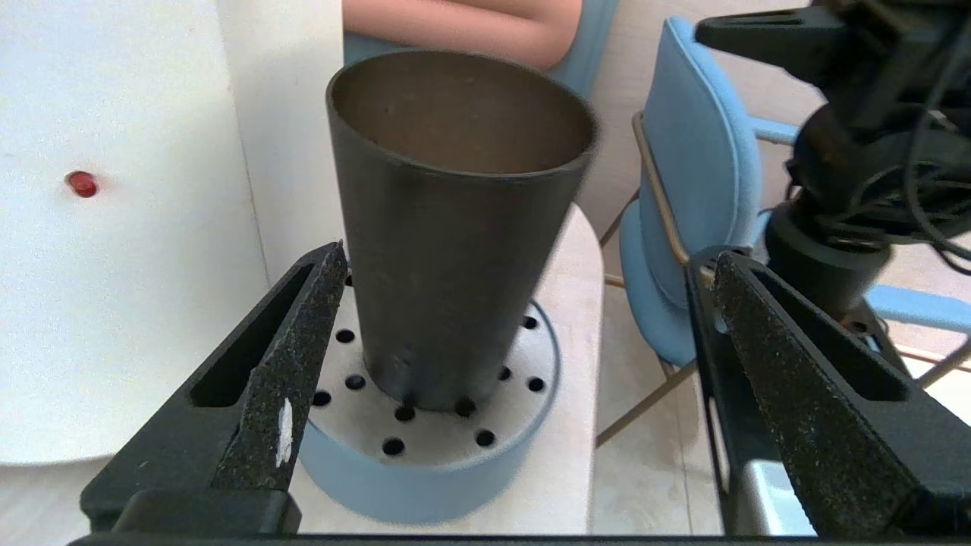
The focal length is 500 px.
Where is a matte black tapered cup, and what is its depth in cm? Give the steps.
Position in the image: (463, 135)
Edges: (453, 52), (498, 375)
Size in pixels = √((498 − 453)² + (375 − 52)²) = 326 px
True size ≈ 11.6 cm
Depth = focal length × true size ÷ size in pixels = 500 × 11.6 ÷ 326 = 17.8 cm
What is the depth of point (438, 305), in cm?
14.6
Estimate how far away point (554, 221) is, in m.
0.135
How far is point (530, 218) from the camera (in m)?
0.126
